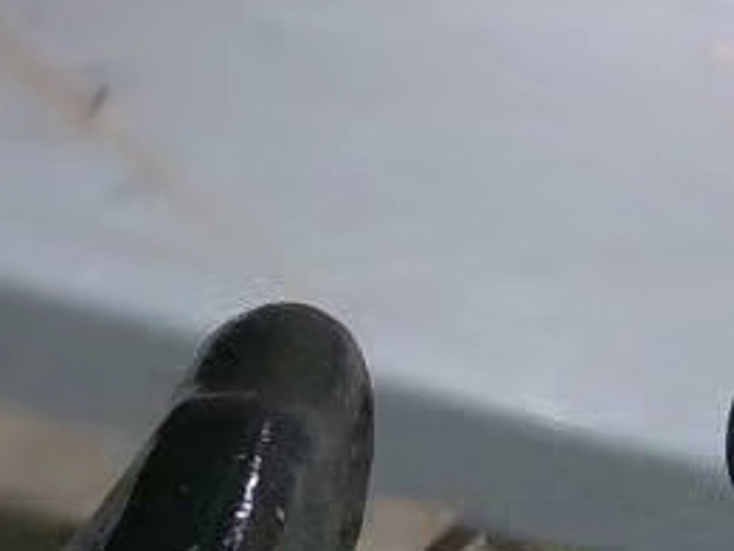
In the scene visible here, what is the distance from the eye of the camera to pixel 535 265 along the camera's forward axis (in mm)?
357

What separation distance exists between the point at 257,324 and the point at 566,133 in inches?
14.89

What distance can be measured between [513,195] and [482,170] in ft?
0.067

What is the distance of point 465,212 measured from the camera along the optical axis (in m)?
0.380

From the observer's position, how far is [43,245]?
1.029 ft

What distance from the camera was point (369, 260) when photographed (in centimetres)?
34.1

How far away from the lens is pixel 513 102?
0.485m

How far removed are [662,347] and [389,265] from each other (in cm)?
8.3

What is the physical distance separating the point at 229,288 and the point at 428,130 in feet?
0.492

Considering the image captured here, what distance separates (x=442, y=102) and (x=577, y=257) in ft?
0.413

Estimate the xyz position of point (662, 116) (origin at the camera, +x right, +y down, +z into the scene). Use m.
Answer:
(0.134, -0.072, 0.506)

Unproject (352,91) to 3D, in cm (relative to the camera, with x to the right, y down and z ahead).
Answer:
(-0.4, -7.3, 45.6)

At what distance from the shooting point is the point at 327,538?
83mm

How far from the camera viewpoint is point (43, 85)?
40.3 cm

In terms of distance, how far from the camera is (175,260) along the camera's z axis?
0.321 meters

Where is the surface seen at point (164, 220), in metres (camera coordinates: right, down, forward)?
(-0.057, -0.016, 0.339)

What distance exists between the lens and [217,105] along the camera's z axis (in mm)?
418
